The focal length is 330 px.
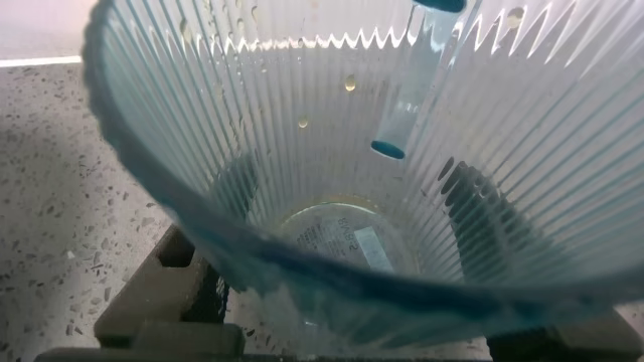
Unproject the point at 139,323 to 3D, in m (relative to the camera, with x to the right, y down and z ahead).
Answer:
(-0.035, 0.027, 0.063)

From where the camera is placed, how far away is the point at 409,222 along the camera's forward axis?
156 millimetres

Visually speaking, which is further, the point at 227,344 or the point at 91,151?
the point at 91,151

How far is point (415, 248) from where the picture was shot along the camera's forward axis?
5.96 inches

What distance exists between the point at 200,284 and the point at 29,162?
15.1cm

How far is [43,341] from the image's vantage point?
0.407ft

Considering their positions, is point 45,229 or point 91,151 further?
point 91,151

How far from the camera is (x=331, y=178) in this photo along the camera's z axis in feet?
0.530

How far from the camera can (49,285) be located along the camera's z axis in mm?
134

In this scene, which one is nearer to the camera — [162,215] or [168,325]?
[168,325]

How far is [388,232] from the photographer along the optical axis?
156 mm

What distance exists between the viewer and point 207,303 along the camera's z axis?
7.8cm

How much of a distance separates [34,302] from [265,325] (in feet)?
0.308

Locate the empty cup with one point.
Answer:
(301, 131)

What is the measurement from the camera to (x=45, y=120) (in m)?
0.176

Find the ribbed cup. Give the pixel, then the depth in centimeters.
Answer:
[351, 172], 16.2 centimeters

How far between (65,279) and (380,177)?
14.6 centimetres

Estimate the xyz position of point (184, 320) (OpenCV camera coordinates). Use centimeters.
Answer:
(-2.8, 2.9, 6.8)
